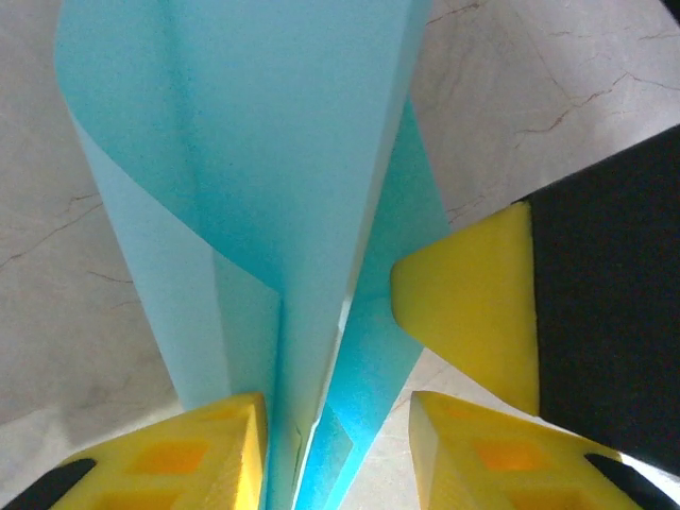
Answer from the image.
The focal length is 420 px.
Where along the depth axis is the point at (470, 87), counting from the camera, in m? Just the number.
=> 0.139
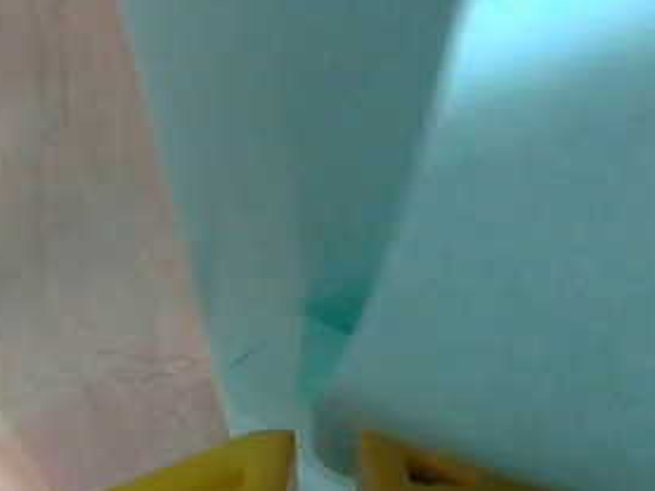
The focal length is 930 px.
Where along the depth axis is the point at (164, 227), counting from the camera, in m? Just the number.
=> 0.111
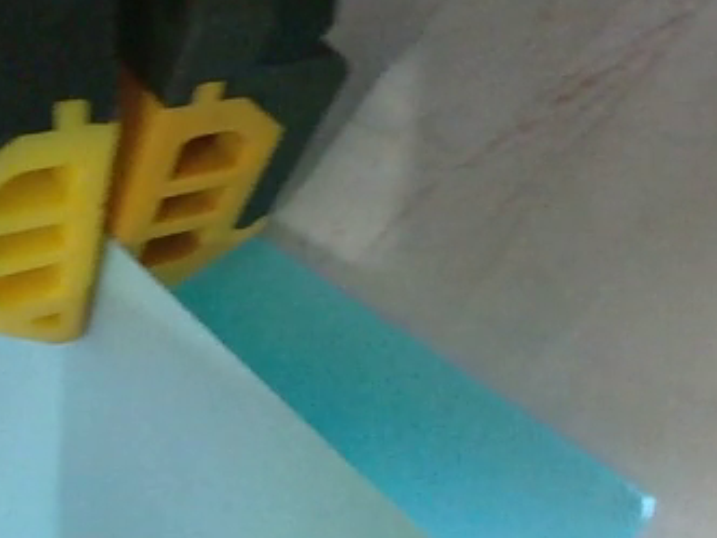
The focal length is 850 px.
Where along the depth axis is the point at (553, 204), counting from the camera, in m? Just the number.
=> 0.130
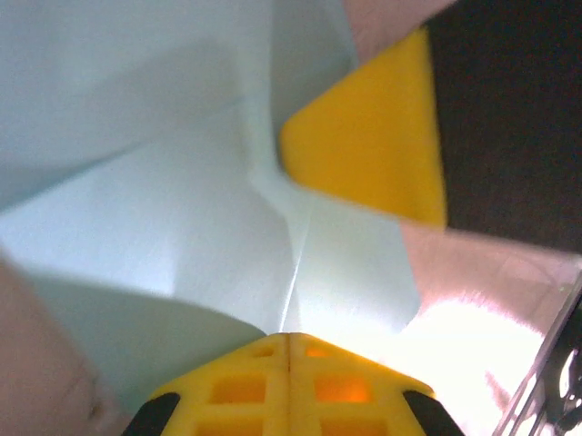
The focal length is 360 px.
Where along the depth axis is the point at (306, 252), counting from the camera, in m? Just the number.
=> 0.098
